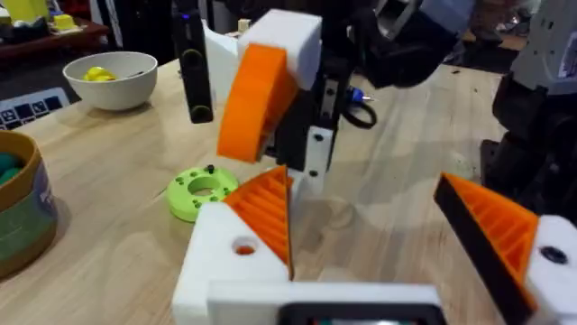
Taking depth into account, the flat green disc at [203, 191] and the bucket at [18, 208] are 7.3 in apart.
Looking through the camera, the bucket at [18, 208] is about 11.7 in away.
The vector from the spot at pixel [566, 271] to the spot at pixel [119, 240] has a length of 14.8 in.
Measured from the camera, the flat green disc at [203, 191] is 16.7 in away.
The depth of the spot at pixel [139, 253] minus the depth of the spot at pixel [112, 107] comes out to -8.7 in.
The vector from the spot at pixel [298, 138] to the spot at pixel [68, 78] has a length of 19.0 in.
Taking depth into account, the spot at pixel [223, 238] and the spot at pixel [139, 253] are 10.2 in apart.
